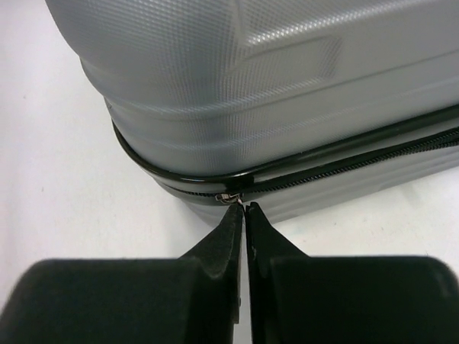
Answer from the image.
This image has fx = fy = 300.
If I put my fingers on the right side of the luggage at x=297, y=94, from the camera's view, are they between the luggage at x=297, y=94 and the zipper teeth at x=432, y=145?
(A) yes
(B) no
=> (A) yes
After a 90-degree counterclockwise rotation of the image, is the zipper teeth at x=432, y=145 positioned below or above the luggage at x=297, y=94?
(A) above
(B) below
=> (A) above
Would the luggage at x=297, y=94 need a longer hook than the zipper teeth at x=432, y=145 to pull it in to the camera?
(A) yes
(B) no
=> (B) no
